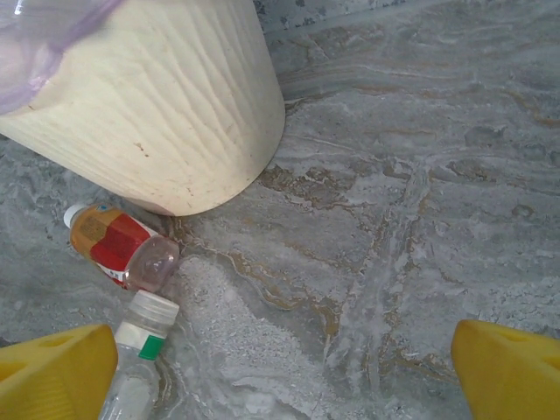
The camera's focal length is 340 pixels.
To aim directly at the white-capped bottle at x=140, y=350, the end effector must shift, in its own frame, down.
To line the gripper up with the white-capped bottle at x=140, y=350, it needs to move 11.4 centimetres to the left.
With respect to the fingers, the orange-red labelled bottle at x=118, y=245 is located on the left.
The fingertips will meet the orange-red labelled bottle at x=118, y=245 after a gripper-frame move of 14.5 centimetres to the left, 8.5 centimetres down and 19.1 centimetres forward.
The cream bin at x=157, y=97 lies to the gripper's left.
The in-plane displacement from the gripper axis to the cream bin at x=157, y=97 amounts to 8.0 centimetres to the left and 4.4 centimetres up.
